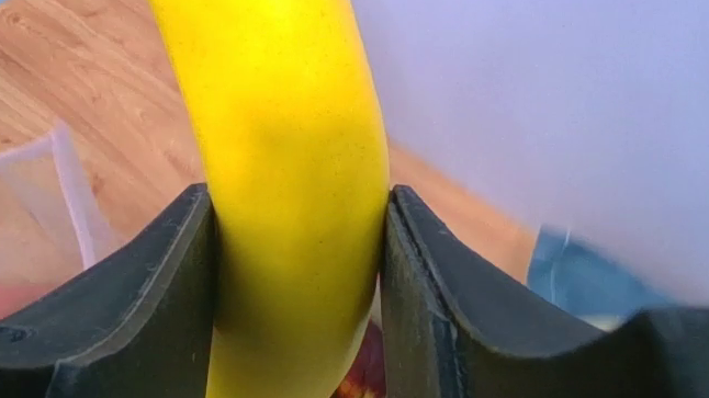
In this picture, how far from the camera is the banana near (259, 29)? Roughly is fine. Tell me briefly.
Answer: Close to 11 centimeters.
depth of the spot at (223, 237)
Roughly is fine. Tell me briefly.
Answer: Somewhere near 13 centimeters.
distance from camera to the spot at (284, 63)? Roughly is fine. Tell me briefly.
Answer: Depth: 11 centimeters.
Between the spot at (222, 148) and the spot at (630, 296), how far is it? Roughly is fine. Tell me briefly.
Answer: That's roughly 51 centimeters.
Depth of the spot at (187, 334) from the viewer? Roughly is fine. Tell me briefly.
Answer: About 11 centimeters.
